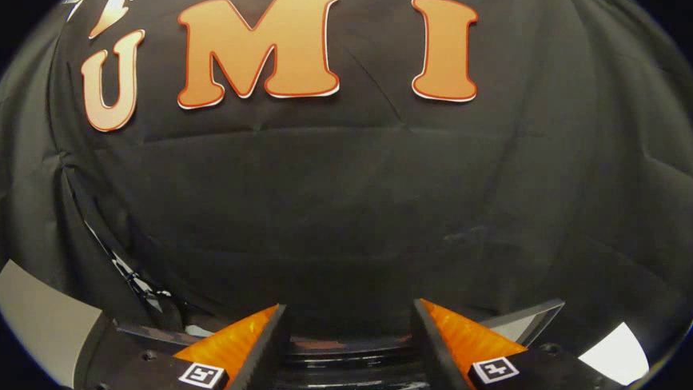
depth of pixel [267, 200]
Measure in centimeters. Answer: 63.4 centimeters
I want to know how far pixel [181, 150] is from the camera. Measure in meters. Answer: 0.569 meters
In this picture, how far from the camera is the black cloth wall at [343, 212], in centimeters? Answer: 64.6 centimeters
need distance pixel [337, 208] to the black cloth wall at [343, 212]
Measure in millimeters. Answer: 17 millimeters
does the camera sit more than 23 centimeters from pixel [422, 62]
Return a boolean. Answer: True
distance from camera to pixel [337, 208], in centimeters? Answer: 64.2 centimeters
